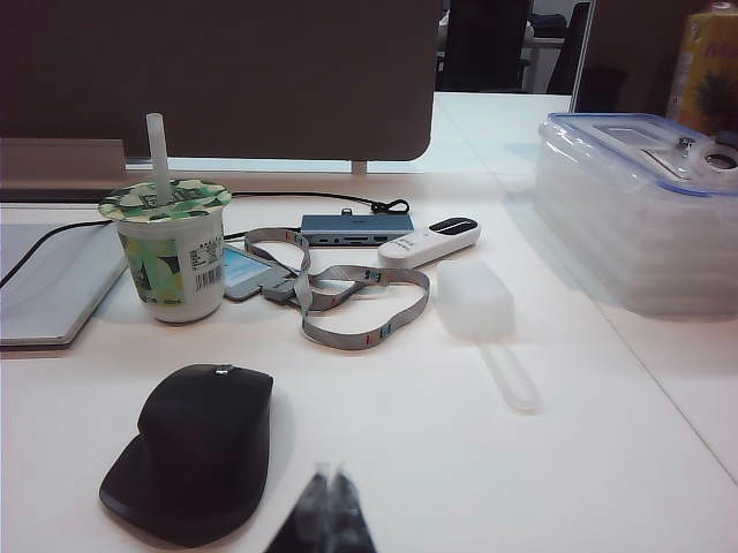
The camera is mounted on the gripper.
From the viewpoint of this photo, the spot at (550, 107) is 1302 millimetres away.
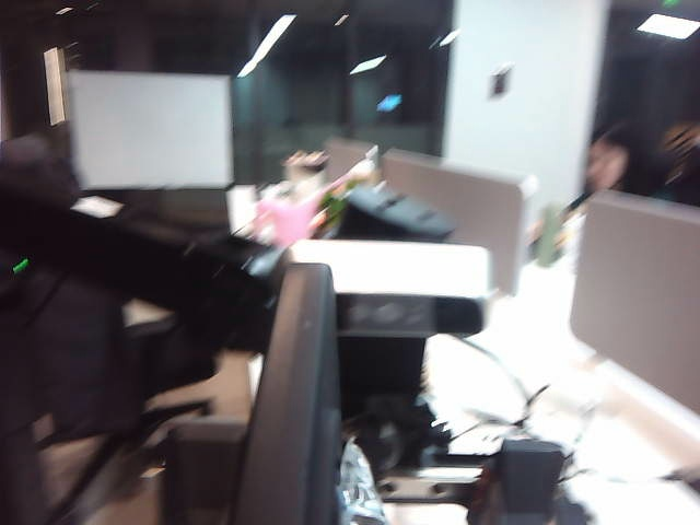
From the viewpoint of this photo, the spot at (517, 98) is 3619 millimetres away.
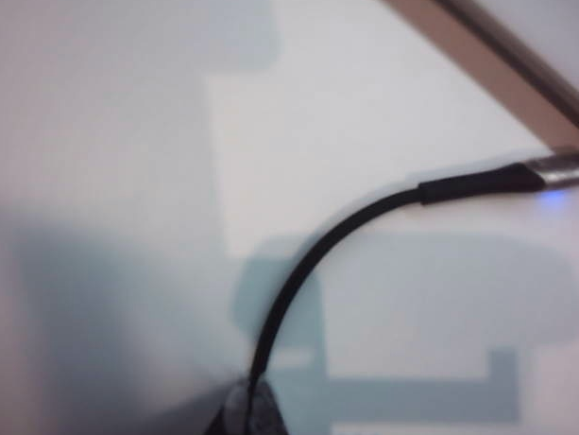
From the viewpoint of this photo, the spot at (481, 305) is 105 millimetres away.
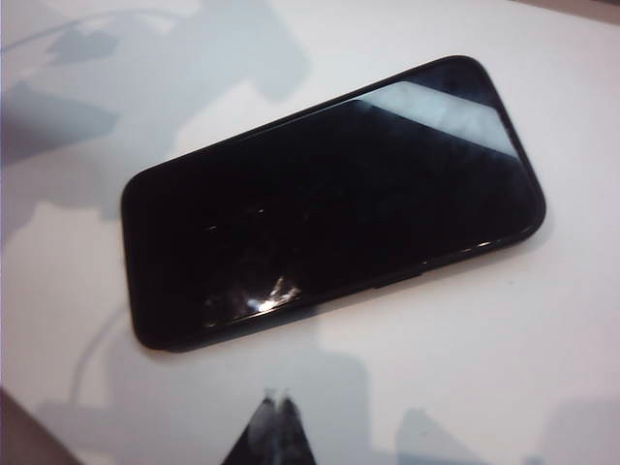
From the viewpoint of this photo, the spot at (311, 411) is 164 millimetres away.
